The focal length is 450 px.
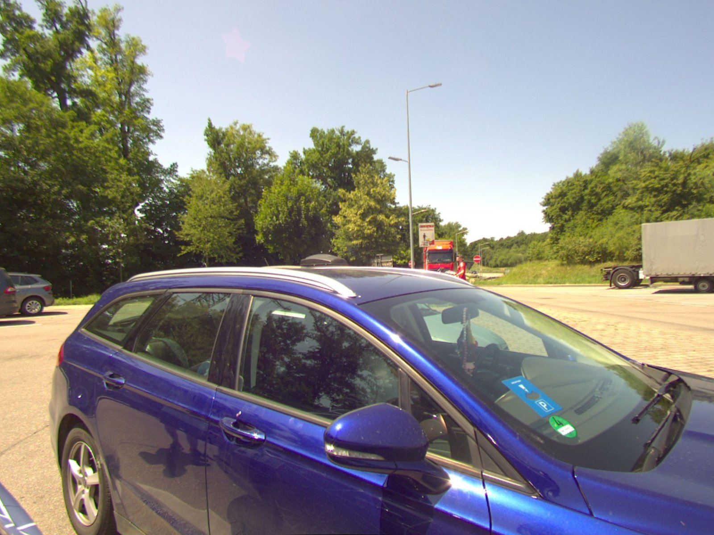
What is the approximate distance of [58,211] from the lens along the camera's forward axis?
2677 centimetres

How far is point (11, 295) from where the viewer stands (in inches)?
517

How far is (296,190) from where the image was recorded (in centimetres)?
3523

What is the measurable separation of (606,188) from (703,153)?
904 cm

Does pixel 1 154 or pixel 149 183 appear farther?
pixel 149 183

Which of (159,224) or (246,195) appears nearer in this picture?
(159,224)

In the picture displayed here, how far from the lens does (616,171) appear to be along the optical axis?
143 ft

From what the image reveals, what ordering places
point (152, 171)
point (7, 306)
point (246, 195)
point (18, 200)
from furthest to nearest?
point (246, 195)
point (152, 171)
point (18, 200)
point (7, 306)

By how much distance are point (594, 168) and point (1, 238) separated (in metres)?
52.9

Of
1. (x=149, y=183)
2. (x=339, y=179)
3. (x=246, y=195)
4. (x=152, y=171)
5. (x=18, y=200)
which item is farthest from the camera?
(x=339, y=179)

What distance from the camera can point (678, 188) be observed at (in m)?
35.1

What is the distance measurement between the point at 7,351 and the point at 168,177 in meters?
37.1

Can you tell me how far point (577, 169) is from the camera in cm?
4869

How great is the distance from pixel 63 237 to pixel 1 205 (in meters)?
3.40

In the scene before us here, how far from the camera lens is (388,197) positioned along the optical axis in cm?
2442

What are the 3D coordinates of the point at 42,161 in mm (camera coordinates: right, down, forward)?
(-19172, -6300, 26502)

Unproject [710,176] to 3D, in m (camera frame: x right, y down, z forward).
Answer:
(28.34, -7.07, 36.62)

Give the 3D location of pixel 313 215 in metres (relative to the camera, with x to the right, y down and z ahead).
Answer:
(-3.47, -4.02, 34.85)

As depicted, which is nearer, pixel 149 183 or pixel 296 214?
pixel 296 214

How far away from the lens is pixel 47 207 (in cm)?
2671

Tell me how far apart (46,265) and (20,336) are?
740 inches

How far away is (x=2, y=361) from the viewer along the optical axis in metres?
7.52

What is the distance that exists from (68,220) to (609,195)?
1954 inches
